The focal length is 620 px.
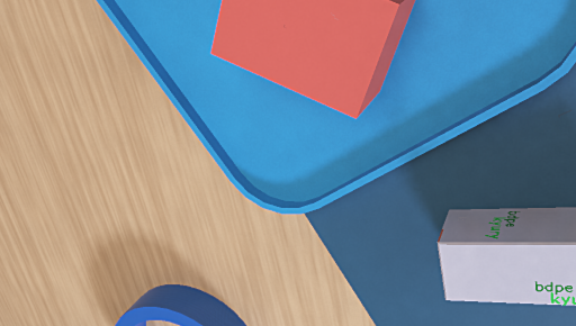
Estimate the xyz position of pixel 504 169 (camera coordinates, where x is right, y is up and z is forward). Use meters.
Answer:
(0.096, -0.003, 0.274)

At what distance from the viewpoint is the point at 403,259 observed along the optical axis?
0.31 m

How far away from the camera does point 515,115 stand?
26.3 cm

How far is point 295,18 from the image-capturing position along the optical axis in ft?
0.79

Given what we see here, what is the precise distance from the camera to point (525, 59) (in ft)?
0.82

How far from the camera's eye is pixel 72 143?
0.37 metres

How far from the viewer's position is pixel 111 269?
1.323 ft

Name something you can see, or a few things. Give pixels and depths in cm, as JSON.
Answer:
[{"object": "block", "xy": [311, 19], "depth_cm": 24.0}, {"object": "tray", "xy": [438, 78], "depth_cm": 26.6}, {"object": "box", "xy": [532, 255], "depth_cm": 25.0}]

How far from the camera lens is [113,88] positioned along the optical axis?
1.121ft

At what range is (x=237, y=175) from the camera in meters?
0.32
